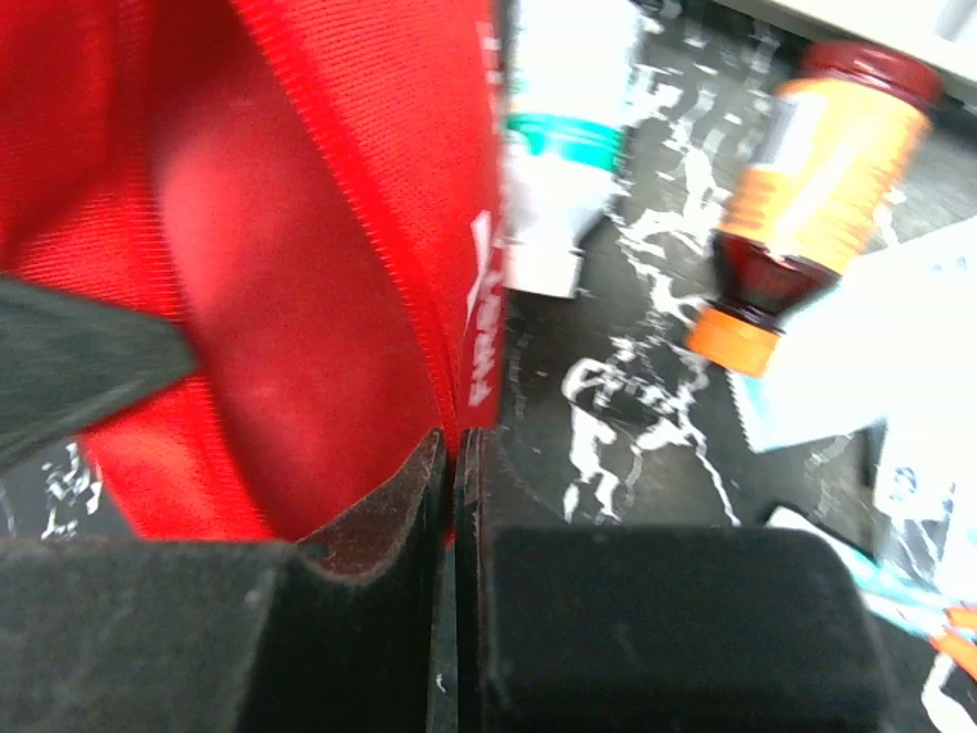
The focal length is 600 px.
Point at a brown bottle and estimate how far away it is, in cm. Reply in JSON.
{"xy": [849, 125], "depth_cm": 16.8}
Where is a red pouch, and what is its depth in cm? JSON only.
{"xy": [260, 174], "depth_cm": 12.4}
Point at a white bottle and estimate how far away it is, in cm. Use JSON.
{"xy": [574, 46], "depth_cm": 19.3}
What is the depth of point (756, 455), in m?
0.228
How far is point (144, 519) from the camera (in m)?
0.145
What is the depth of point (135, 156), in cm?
11.2
